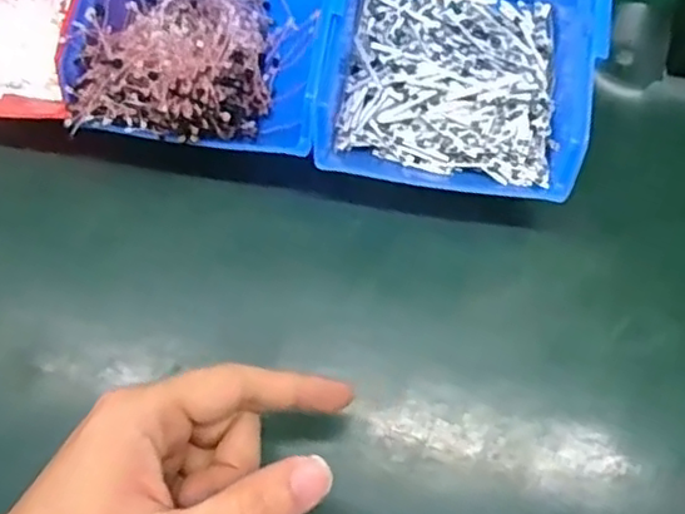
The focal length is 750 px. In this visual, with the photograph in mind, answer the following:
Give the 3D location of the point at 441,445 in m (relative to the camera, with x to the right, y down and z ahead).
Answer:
(0.046, 0.089, 0.352)

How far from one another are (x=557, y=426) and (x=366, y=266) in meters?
0.119

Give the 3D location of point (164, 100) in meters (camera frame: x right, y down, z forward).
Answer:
(-0.083, -0.072, 0.347)

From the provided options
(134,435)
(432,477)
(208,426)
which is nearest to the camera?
(134,435)

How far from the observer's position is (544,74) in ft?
1.290

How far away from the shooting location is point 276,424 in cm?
36.8

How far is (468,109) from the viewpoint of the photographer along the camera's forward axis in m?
0.387

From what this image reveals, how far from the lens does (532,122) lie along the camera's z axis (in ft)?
1.247

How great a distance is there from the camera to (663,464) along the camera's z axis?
35.3 centimetres

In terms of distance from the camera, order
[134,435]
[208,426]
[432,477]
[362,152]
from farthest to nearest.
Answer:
1. [362,152]
2. [432,477]
3. [208,426]
4. [134,435]

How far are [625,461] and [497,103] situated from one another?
18.5 centimetres

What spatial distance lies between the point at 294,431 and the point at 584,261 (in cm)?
17.0

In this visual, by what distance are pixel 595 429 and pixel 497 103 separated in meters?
0.168

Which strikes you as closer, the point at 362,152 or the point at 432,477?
the point at 432,477

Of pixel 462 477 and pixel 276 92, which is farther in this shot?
pixel 276 92

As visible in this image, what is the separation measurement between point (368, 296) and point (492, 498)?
0.111m

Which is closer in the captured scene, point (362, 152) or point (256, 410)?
point (256, 410)

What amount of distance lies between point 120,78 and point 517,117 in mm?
195

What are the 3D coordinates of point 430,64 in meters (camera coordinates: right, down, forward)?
(0.046, -0.100, 0.396)

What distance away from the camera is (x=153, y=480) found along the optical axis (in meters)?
0.252

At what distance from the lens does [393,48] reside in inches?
15.78

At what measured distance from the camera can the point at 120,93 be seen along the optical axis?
1.138 ft

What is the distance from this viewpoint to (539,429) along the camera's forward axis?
0.355m
